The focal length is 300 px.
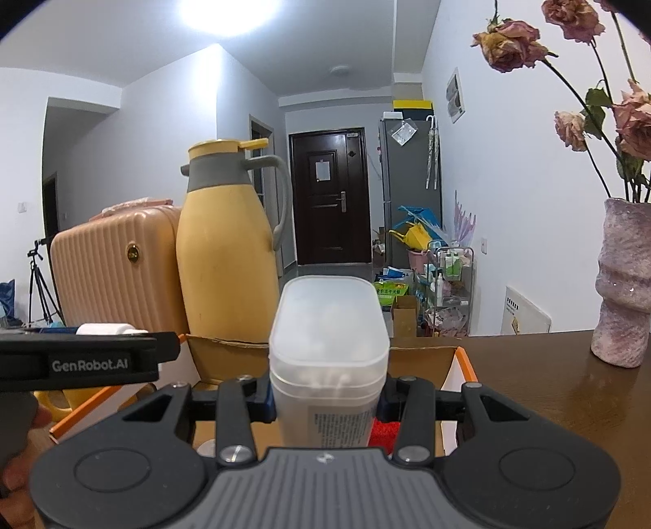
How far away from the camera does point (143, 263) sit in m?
0.359

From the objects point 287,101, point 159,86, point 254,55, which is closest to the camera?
point 159,86

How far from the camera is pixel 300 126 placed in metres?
4.123

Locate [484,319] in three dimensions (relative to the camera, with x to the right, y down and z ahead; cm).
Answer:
(89.9, 14.6, 155.5)

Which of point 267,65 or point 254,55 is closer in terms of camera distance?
point 254,55

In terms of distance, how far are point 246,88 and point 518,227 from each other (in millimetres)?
3166

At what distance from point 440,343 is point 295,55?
11.436 ft

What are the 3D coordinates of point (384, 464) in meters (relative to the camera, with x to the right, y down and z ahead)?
(0.012, 0.034, 0.053)

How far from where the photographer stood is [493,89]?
41.06 inches

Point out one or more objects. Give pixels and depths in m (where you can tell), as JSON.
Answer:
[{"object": "pink textured vase", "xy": [623, 285]}, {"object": "dark door", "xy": [332, 195], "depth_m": 4.358}, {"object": "translucent lidded container", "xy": [330, 350], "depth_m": 0.091}]

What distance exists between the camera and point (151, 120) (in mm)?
2320

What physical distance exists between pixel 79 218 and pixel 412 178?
12.843 feet

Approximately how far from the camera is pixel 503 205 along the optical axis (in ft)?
4.012

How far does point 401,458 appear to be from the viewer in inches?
2.21

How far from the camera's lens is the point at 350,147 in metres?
4.115

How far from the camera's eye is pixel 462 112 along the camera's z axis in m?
1.573

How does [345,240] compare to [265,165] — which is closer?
[265,165]

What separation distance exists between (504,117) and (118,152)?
11.461 ft
